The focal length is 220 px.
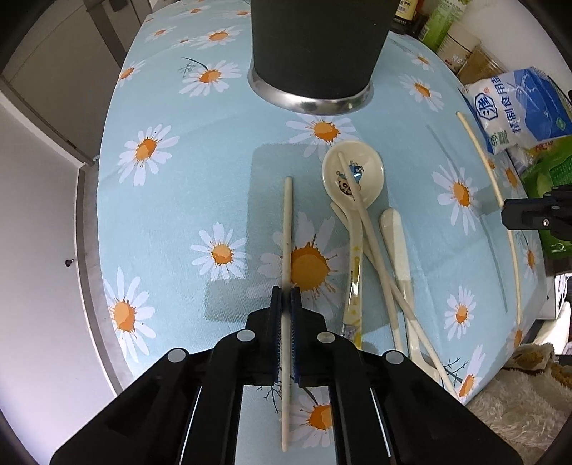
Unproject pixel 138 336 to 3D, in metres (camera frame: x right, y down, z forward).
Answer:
(-0.105, 0.068, 0.119)

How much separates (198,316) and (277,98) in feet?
0.567

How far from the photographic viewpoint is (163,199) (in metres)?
0.139

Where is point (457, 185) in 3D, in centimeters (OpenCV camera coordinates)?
(15.4, -4.9, 15.1)

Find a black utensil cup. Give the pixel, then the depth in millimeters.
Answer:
(315, 54), 108 millimeters

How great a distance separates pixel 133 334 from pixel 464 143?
0.347 metres

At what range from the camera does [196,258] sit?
0.132 meters

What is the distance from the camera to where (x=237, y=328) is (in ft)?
0.410

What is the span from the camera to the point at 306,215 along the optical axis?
0.460ft

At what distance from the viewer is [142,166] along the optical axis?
144mm

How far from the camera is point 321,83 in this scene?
13.5 cm

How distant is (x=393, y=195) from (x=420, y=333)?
0.327 ft

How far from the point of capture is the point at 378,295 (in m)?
0.131

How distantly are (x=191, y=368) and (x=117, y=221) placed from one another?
136 mm

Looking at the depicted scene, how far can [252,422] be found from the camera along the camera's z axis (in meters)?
0.111

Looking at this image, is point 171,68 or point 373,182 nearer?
point 373,182

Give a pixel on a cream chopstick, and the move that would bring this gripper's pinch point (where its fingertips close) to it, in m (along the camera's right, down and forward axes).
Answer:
(287, 229), offset (0.000, -0.041, 0.005)

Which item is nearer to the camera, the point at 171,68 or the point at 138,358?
the point at 138,358

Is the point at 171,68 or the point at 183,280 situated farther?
the point at 171,68
